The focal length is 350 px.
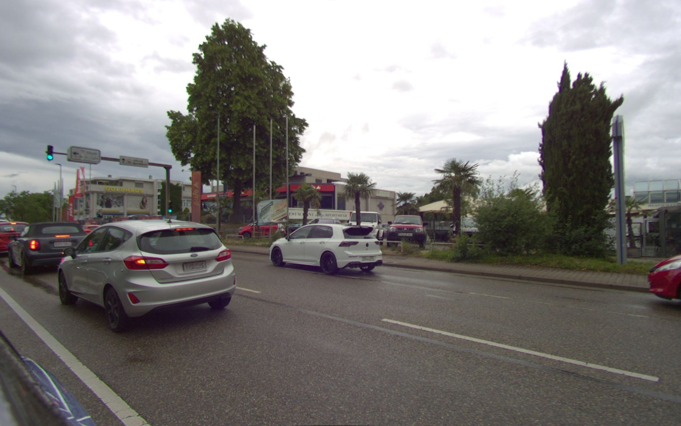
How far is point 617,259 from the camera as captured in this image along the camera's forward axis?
1223 cm

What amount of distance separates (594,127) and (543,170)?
223 cm

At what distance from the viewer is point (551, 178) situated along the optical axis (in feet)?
44.2

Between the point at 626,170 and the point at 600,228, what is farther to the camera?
the point at 600,228

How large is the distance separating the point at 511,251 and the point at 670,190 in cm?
2082

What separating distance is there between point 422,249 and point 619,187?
7.45m

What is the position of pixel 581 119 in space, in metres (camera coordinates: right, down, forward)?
(8.95, -3.26, 12.86)

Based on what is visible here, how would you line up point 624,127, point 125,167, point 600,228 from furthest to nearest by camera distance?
point 125,167 > point 600,228 > point 624,127

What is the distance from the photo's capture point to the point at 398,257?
32.6ft

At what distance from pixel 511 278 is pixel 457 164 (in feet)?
19.1

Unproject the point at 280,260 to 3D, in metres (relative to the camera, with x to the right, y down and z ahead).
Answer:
(-1.82, 1.57, 11.72)

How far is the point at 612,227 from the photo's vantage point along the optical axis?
12.1 metres

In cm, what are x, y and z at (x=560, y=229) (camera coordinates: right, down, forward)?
(851, 63, 1336)

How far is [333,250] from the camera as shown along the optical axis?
977 cm

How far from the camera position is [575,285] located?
868 cm

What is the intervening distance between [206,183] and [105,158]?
1177cm

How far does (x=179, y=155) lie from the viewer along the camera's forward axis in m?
30.8

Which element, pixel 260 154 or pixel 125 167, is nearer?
pixel 125 167

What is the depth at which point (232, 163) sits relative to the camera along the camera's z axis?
94.4ft

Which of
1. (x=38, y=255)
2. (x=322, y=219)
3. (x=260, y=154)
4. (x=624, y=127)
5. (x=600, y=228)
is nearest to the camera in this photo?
(x=38, y=255)

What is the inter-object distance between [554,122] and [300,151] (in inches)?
844

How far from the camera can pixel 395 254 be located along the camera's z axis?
9.88 metres

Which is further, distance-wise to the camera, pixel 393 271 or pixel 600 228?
pixel 600 228
